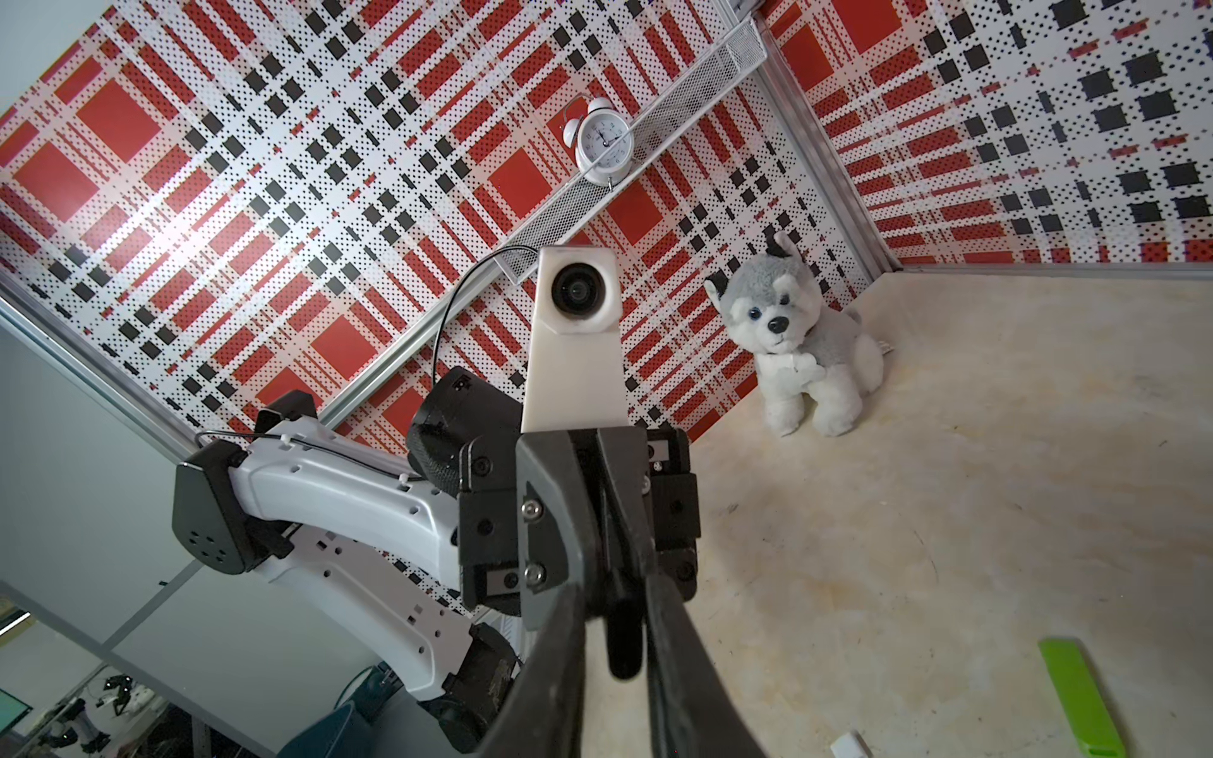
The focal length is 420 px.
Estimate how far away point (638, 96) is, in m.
0.644
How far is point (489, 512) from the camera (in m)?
0.170
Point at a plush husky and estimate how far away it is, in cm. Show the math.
Pixel: (810, 345)
Opposite edges: (742, 264), (852, 427)
Span in the image = sqrt((852 - 742)^2 + (427 - 264)^2) = 197 px
Real span: about 22.1 cm
Distance = focal length * real span / span in the image = 420 * 22.1 / 197 = 47.1 cm
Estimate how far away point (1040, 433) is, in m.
0.363
